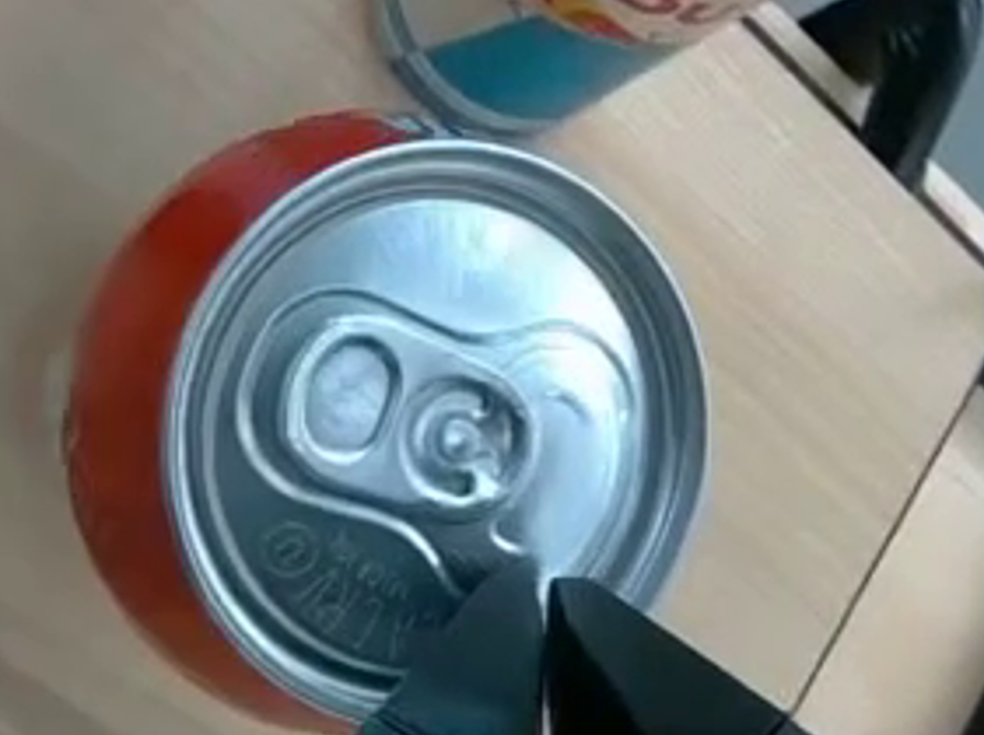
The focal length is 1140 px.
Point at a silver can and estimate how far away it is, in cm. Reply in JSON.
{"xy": [442, 421], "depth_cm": 12.3}
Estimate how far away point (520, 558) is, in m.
0.124
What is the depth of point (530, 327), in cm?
12.6
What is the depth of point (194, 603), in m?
0.119
